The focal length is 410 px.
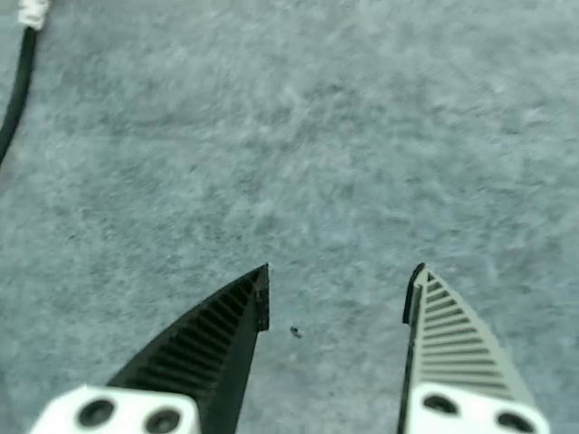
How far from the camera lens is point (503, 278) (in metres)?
0.138

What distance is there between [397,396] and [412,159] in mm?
82

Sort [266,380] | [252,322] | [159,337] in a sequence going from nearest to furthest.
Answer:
[159,337]
[252,322]
[266,380]

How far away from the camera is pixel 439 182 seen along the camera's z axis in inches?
5.62

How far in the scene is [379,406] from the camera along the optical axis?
0.141 meters

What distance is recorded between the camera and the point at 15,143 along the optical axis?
0.549 feet

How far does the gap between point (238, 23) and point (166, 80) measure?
35 mm

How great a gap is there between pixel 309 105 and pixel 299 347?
0.287 feet

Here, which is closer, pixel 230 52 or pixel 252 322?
pixel 252 322

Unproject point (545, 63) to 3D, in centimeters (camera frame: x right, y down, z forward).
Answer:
(9.0, -5.1, 14.0)

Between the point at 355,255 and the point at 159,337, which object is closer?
the point at 159,337

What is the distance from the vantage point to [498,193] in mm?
140

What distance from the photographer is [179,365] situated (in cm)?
8.8

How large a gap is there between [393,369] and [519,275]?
53 millimetres

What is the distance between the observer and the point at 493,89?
0.142 metres

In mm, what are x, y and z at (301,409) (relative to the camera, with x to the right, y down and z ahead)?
(7, 69, 145)

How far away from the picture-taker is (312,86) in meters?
0.151

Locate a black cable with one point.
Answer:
(17,89)
